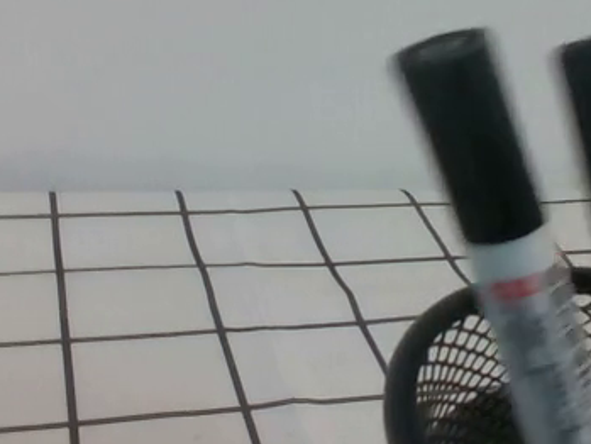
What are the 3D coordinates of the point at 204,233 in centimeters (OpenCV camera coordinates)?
(-3.6, 0.4, 40.9)

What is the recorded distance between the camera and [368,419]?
0.311 meters

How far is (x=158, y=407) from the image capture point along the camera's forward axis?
30.8 centimetres

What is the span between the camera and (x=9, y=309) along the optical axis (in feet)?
1.147

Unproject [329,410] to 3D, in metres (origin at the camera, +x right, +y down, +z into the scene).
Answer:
(0.010, 0.058, 0.313)

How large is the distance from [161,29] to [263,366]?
14.6cm

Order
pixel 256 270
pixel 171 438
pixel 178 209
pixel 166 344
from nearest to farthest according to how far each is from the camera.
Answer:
pixel 171 438 → pixel 166 344 → pixel 256 270 → pixel 178 209

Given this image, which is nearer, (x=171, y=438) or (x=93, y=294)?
(x=171, y=438)

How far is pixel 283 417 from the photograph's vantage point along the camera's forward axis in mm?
309

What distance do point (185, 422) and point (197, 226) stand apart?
0.123m

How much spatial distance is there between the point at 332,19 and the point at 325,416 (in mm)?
172

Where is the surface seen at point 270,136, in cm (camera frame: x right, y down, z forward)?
(-1.1, -3.6, 43.2)

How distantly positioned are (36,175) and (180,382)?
0.457 feet

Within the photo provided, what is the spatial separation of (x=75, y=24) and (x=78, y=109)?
35mm

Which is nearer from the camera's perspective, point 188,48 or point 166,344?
point 166,344

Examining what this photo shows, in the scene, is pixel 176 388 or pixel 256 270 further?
pixel 256 270

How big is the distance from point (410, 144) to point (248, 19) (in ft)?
0.306

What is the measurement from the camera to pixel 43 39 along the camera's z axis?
1.293 ft

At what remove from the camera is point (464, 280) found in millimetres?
391

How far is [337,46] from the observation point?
41.7 cm

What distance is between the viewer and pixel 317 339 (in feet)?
1.143

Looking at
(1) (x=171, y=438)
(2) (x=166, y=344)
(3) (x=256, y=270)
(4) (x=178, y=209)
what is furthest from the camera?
(4) (x=178, y=209)

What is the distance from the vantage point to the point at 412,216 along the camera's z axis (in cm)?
43.6
